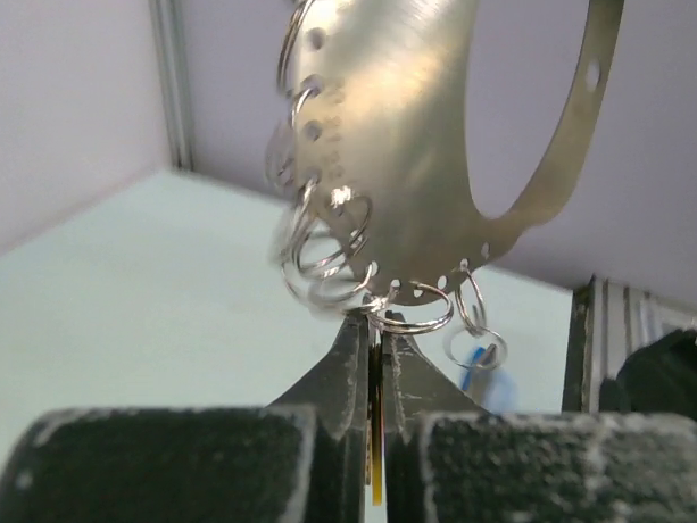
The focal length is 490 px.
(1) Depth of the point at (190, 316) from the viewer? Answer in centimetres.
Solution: About 58.3 centimetres from the camera.
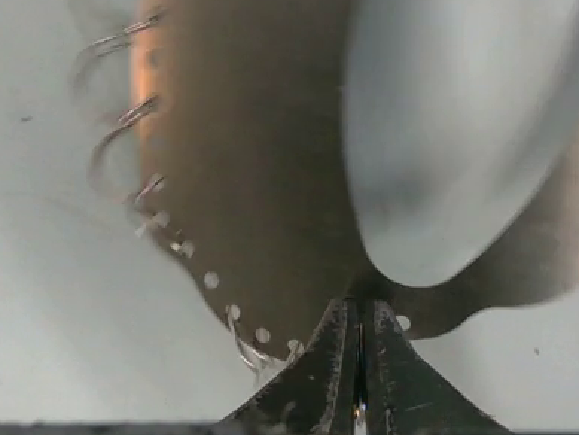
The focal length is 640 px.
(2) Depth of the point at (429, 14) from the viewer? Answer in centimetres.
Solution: About 14.7 centimetres from the camera.
